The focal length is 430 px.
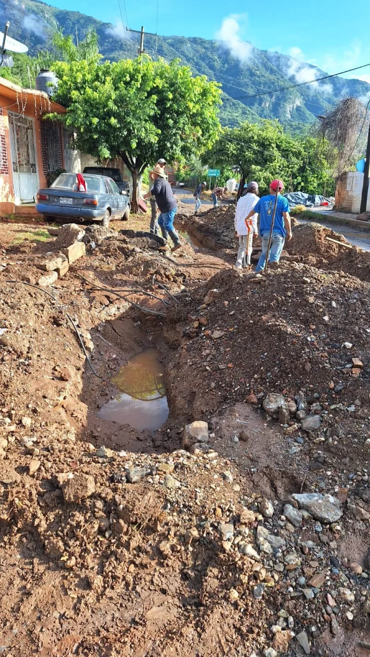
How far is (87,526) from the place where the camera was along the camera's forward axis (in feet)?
8.60

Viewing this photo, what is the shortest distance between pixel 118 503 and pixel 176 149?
1356 centimetres

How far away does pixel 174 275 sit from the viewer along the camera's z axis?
8.05 meters

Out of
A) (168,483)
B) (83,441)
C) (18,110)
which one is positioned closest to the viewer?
(168,483)

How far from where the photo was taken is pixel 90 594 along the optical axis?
2.35 metres

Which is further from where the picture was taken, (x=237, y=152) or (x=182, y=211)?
(x=237, y=152)

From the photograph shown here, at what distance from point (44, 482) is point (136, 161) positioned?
14419 millimetres

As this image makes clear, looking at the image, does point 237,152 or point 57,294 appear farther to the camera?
point 237,152

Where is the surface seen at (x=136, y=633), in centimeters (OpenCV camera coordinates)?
(-25, 156, 219)

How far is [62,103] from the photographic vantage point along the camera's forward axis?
46.3ft

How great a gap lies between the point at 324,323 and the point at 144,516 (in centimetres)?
305

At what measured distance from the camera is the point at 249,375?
4.45 m

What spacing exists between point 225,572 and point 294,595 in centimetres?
39

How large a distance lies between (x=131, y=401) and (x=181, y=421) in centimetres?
82

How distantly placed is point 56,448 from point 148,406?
1.69 metres

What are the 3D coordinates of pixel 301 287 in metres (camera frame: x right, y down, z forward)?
(1.47, -0.52, 5.39)

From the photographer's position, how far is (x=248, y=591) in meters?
2.38

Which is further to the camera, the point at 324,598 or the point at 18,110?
the point at 18,110

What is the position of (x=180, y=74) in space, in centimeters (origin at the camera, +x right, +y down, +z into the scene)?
(-14, -834, 1402)

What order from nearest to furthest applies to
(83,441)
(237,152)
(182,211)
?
1. (83,441)
2. (182,211)
3. (237,152)

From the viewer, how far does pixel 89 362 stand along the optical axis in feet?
17.1

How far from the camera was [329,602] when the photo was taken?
2305mm

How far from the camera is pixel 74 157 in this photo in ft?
60.3
